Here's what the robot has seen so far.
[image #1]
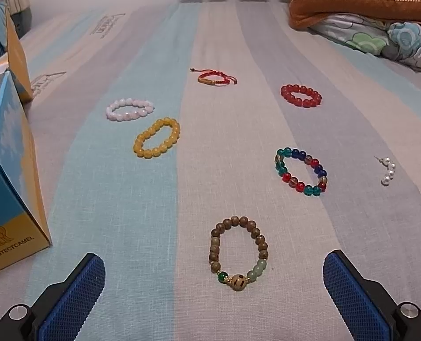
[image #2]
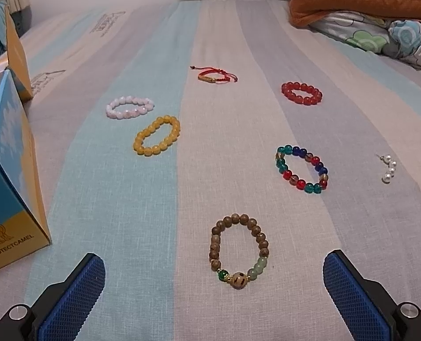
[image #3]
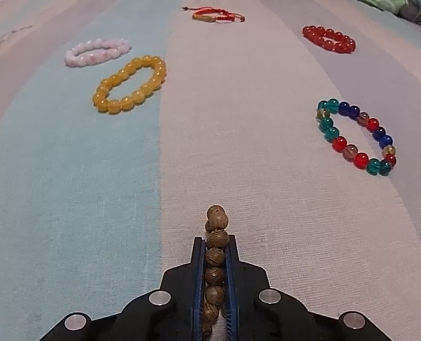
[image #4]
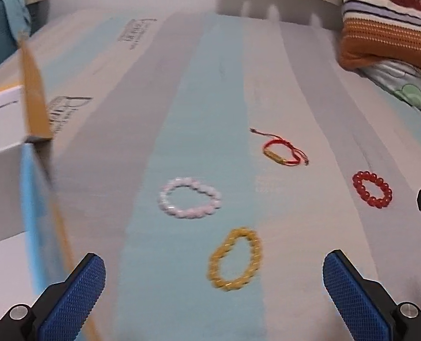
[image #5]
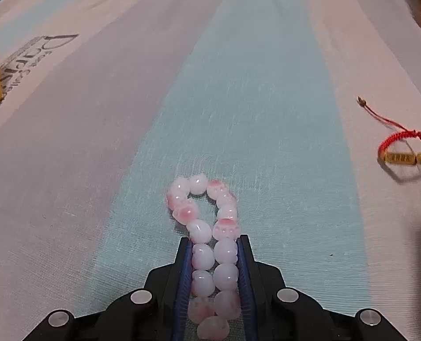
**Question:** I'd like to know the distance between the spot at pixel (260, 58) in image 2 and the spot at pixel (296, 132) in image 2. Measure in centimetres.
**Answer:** About 31.8 cm apart.

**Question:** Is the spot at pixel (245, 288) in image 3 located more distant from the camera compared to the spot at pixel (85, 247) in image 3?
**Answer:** Nope.

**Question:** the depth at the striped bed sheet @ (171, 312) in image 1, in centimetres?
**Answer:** Its depth is about 18.6 cm.

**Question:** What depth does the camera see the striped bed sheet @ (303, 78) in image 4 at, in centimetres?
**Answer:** Somewhere near 67.5 cm.

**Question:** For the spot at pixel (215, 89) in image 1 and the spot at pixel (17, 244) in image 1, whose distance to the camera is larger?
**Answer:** The spot at pixel (215, 89) in image 1 is the farther one.

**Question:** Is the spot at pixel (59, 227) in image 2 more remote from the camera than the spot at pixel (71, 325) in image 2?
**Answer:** Yep.

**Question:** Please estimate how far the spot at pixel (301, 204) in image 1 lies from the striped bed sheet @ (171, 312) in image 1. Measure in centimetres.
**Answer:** They're about 16.1 cm apart.

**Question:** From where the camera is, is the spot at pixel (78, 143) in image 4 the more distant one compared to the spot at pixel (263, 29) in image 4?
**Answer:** Nope.

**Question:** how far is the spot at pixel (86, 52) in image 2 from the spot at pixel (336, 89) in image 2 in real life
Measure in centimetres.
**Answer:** Around 68.7 cm.

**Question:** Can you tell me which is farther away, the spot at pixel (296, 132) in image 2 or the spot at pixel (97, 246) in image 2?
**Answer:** The spot at pixel (296, 132) in image 2.

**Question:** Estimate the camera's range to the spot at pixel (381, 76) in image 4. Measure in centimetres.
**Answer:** I'd say 72.4 cm.

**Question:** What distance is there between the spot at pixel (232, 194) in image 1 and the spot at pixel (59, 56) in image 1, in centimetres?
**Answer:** Around 78.5 cm.

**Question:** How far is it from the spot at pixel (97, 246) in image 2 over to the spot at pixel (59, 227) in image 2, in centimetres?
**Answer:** Roughly 5.3 cm in a straight line.

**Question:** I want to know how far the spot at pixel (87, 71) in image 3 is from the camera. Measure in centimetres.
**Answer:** Close to 23.3 cm.

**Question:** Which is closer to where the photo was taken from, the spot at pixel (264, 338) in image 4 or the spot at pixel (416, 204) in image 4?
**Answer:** Closer: the spot at pixel (264, 338) in image 4

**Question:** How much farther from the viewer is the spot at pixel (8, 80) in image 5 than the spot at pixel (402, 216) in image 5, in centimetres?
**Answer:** Close to 10.0 cm.

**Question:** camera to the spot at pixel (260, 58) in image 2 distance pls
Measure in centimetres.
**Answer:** Depth: 58.5 cm.

